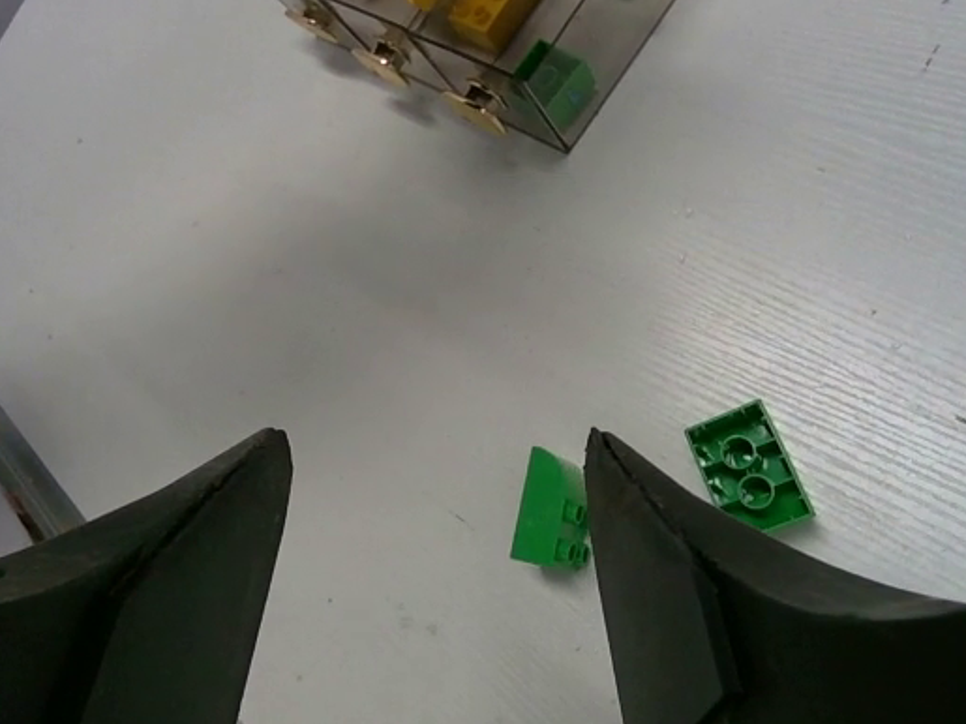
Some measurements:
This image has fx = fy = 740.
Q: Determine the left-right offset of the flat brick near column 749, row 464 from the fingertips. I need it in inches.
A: 4.4 in right or so.
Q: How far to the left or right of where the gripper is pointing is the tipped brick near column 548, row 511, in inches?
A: 1.5 in right, approximately.
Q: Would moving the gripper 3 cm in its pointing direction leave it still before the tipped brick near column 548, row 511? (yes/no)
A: yes
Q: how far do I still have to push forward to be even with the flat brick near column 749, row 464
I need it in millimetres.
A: About 65 mm.
